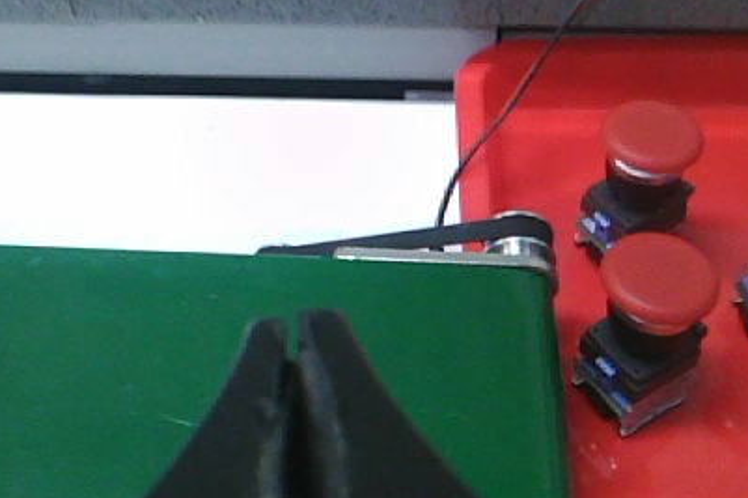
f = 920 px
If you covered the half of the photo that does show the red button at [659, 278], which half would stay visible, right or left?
left
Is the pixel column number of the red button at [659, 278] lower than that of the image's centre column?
no
